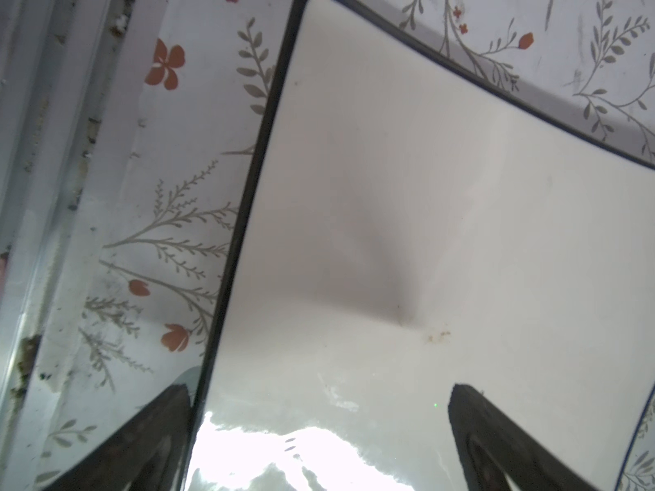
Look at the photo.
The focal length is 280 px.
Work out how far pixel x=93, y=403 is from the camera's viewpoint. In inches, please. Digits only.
4.5
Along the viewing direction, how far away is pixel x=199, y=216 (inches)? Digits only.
4.4
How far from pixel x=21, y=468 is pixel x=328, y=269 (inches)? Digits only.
6.6
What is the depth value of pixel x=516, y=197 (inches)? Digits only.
5.1
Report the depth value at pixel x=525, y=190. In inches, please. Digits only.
5.1
